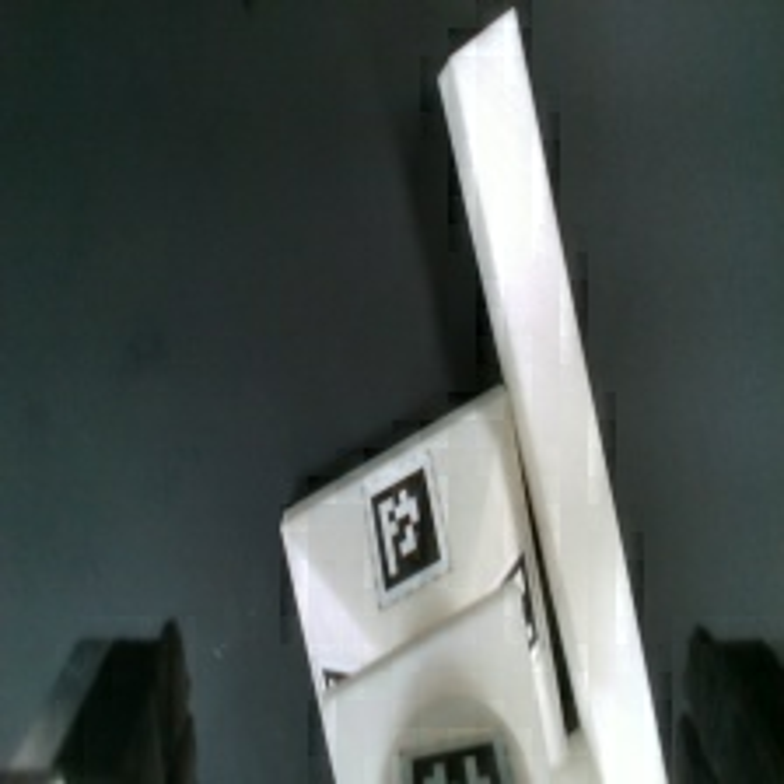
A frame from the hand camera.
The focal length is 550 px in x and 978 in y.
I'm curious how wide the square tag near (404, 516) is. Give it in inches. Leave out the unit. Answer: 1.0
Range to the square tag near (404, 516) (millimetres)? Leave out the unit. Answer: 191
